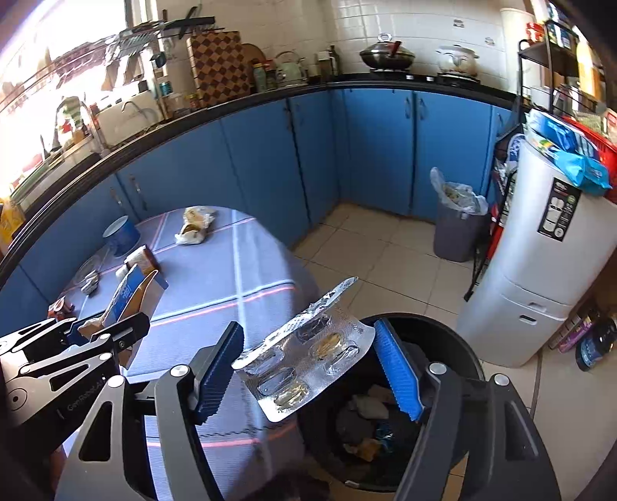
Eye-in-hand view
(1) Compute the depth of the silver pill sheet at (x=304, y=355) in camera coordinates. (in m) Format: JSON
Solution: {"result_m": 0.110}
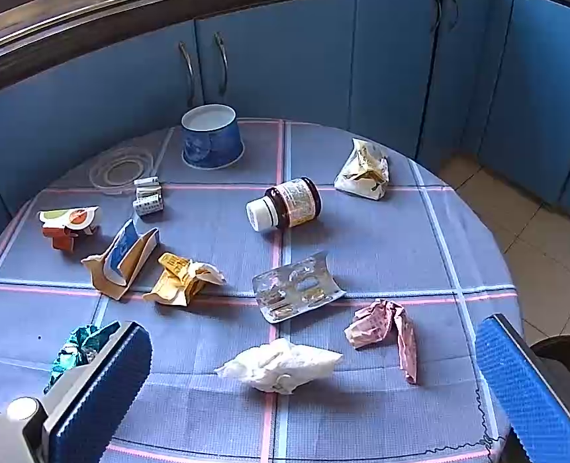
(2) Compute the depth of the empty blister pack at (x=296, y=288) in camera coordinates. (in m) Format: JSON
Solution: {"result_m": 0.362}
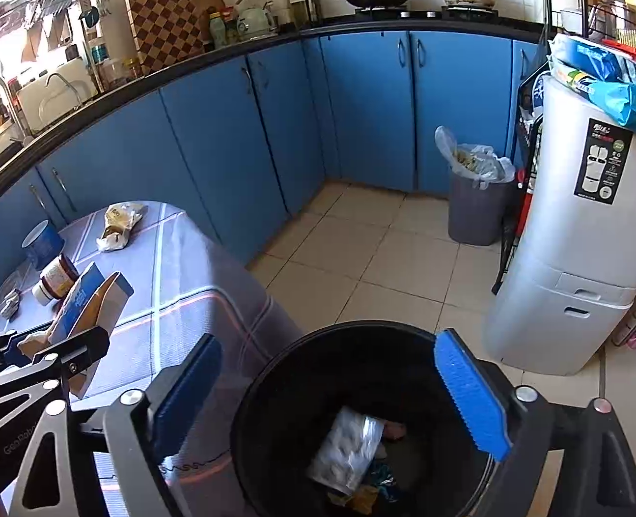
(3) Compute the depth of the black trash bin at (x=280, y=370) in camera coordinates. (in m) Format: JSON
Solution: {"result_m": 0.272}
